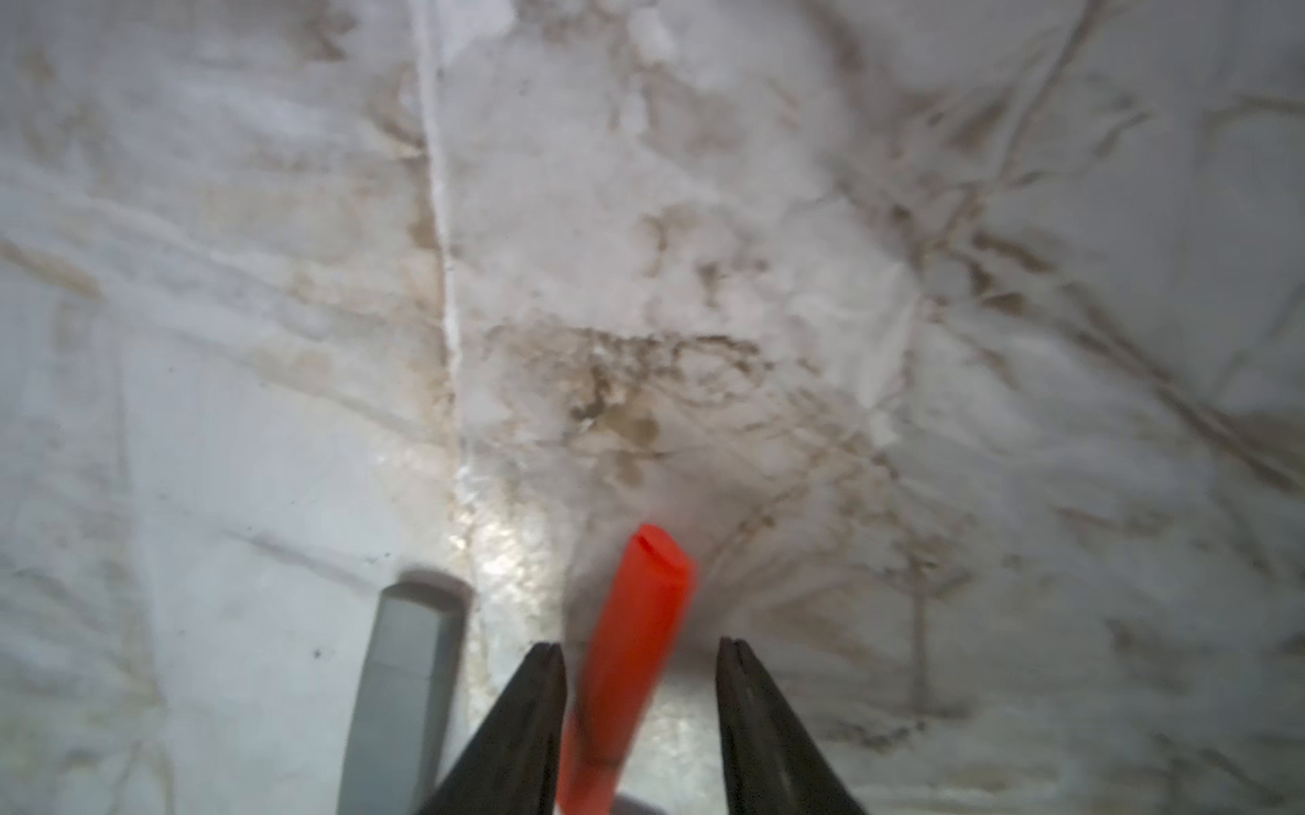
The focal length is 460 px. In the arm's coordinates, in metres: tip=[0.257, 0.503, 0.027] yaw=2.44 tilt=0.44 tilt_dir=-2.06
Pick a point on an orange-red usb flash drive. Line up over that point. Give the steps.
Orange-red usb flash drive: at (653, 585)
Going straight down, the gripper lands at: (646, 665)
Offset right in the image ≈ 0.002 m
Offset up in the image ≈ 0.016 m
Image right, in the arm's axes = (cos(yaw), sin(yaw)) = (cos(2.44), sin(2.44)) = (-0.764, 0.645)
Image up, in the arm's axes = (-sin(yaw), cos(yaw)) = (-0.645, -0.764)
Move = offset right × image right + offset up × image up = 0.002 × (-0.764, 0.645) + 0.016 × (-0.645, -0.764) = (-0.012, -0.011) m
Target = tip + move = (0.257, 0.503) + (-0.012, -0.011) = (0.245, 0.492) m
Length of the move = √((-0.012)² + (-0.011)²) = 0.016 m
Lined up to begin with (within 0.02 m)? 0.016 < 0.02, so yes
